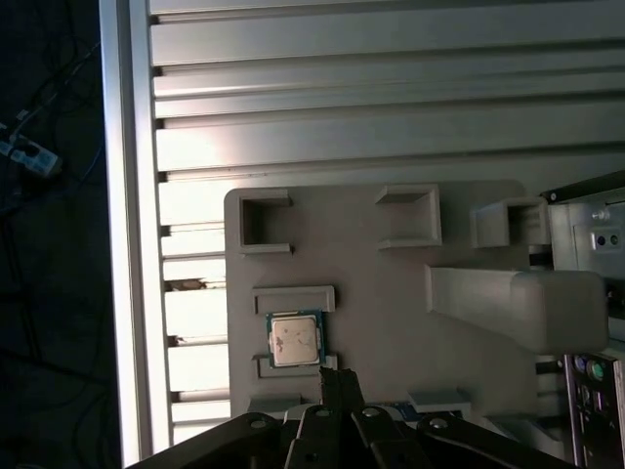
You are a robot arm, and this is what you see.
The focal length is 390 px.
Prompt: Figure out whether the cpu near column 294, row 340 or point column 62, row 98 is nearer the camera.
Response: The cpu near column 294, row 340 is nearer.

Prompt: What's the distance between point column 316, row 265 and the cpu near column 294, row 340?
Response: roughly 5.4 centimeters

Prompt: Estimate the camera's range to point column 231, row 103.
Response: Roughly 28.5 centimeters from the viewpoint.

